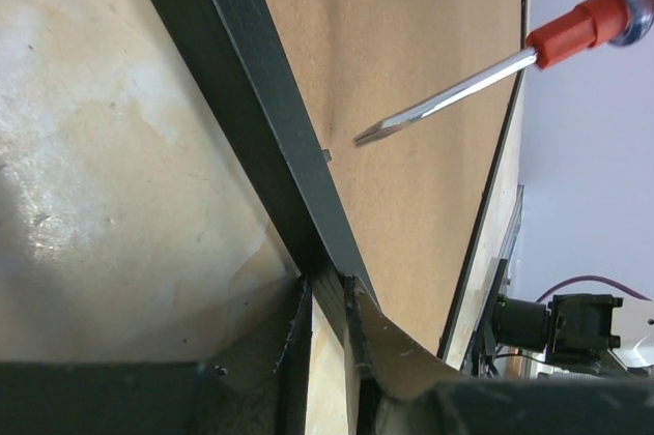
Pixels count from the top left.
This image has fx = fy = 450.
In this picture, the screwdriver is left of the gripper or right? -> right
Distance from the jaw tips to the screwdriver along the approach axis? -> about 1.6 inches
